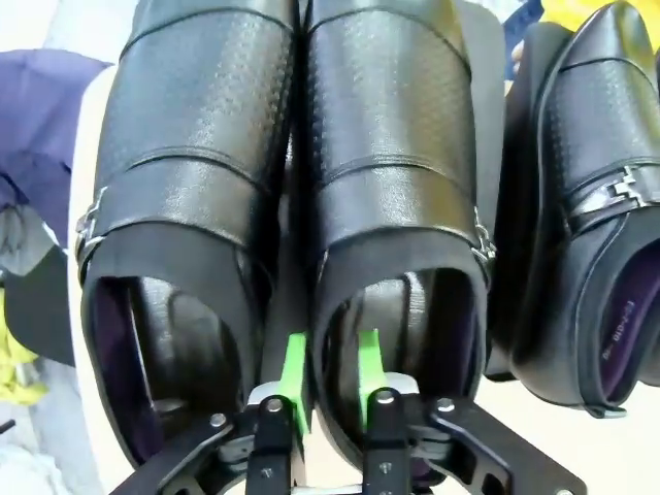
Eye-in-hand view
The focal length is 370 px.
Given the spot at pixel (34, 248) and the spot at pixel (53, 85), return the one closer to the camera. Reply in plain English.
The spot at pixel (53, 85), it seems.
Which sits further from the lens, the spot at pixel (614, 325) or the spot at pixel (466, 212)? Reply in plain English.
I'd go with the spot at pixel (614, 325).
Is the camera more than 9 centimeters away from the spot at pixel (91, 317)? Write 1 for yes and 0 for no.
1
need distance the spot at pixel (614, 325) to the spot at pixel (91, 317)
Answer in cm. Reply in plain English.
The distance is about 25.5 centimeters.
